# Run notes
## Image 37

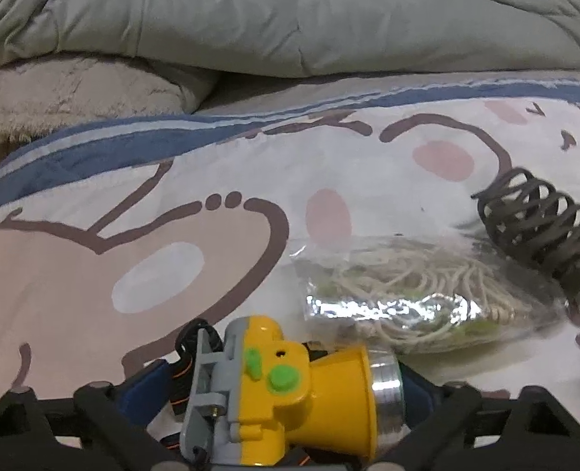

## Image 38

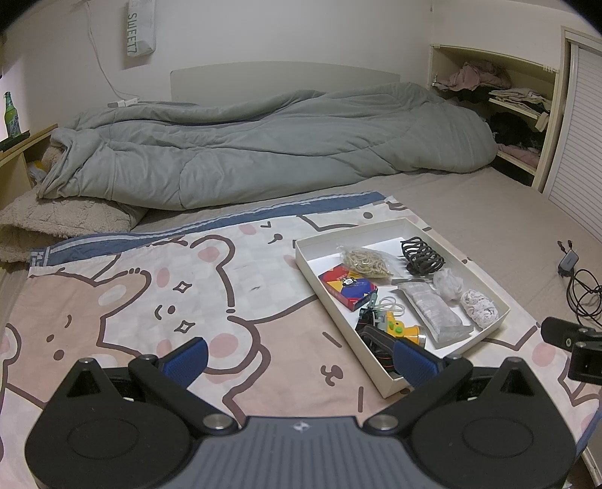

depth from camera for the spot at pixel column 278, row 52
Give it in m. In camera coordinates, the spot at pixel column 278, row 52 has a depth of 0.96 meters.
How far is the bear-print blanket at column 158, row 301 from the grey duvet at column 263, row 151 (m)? The real-world distance between the bear-print blanket at column 158, row 301 and the grey duvet at column 263, row 151 is approximately 0.53 meters.
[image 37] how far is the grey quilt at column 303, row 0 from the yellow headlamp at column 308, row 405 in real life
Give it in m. Between the yellow headlamp at column 308, row 405 and the grey quilt at column 303, row 0, the distance is 0.46 meters.
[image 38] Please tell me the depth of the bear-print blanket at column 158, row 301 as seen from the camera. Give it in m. The bear-print blanket at column 158, row 301 sits 0.46 meters from the camera.
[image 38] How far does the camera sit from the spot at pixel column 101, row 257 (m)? Measured from the camera, the spot at pixel column 101, row 257 is 0.52 meters away.
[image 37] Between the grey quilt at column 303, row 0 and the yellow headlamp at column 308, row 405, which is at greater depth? Measured from the camera, the farther of the grey quilt at column 303, row 0 and the yellow headlamp at column 308, row 405 is the grey quilt.
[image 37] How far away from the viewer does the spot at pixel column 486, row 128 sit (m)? Looking through the camera, the spot at pixel column 486, row 128 is about 0.27 meters away.
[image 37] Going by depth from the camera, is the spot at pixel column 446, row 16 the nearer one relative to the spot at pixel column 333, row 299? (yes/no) no
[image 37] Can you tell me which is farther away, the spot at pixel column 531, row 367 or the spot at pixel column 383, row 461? Depth comparison of the spot at pixel column 531, row 367 and the spot at pixel column 383, row 461: the farther is the spot at pixel column 531, row 367.
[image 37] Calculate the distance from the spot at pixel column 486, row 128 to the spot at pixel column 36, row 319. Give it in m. Measured point to point, the spot at pixel column 486, row 128 and the spot at pixel column 36, row 319 are 0.37 meters apart.
